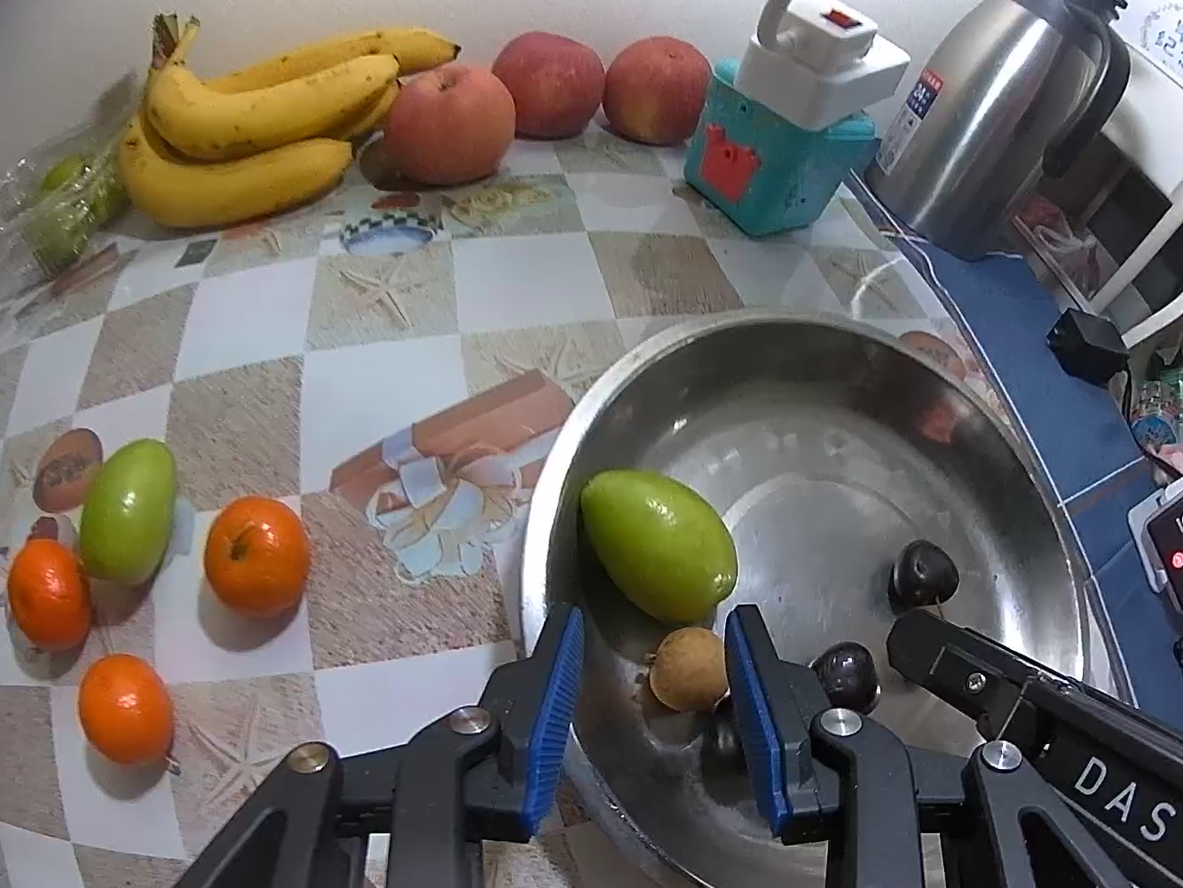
(1) Sweeping the smaller orange at pixel (256, 544) away from the green fruit at pixel (666, 548) means moving it which way in the image, right or left?
A. left
B. right
Solution: A. left
(2) Would the NumPy slice img[:, img.shape[1] // 2:] include the smaller orange at pixel (256, 544)?
A. no
B. yes
Solution: A. no
(3) Sorting detections by x descending, would the steel bowl at pixel (828, 447) come before or after an object sitting exactly at the image centre?
A. after
B. before
Solution: B. before
(4) Would cropping away the left half of this picture keep the part of the steel bowl at pixel (828, 447) in view?
A. yes
B. no
Solution: A. yes
